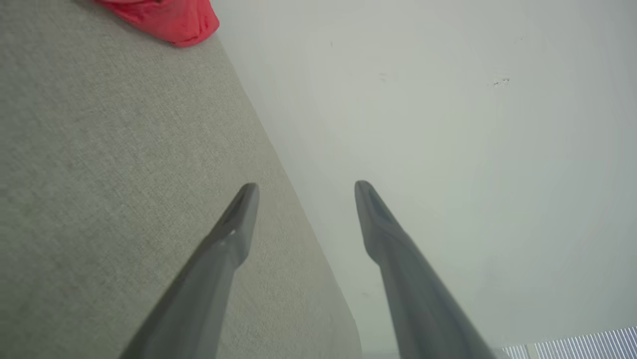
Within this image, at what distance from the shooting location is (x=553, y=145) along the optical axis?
60.3cm

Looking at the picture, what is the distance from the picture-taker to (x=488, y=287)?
86.9 centimetres

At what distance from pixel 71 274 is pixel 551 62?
809mm

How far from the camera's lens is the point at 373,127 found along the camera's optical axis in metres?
0.616

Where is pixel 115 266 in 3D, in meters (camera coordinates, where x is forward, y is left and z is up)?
(0.141, 0.120, -0.056)

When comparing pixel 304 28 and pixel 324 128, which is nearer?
pixel 304 28

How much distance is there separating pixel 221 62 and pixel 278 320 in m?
0.343

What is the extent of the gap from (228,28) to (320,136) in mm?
321

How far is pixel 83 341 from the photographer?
0.385ft

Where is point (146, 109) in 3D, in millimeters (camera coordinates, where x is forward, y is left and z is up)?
(190, 135, 49)

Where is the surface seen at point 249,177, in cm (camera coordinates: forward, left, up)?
(31.2, 8.6, -0.7)

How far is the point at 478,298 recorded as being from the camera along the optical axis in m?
0.901

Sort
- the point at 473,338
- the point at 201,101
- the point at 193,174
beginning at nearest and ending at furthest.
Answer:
the point at 473,338
the point at 193,174
the point at 201,101

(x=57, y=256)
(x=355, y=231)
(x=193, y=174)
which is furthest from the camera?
(x=355, y=231)

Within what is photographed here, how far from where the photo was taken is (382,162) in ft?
2.165

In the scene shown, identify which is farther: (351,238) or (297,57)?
(351,238)

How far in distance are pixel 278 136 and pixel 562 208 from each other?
0.856 m

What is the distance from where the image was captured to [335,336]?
0.428m

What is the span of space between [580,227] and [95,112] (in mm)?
1092

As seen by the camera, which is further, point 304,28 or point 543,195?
point 543,195

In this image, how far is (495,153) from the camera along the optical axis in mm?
626

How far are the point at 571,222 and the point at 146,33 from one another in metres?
1.081

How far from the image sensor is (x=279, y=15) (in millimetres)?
515
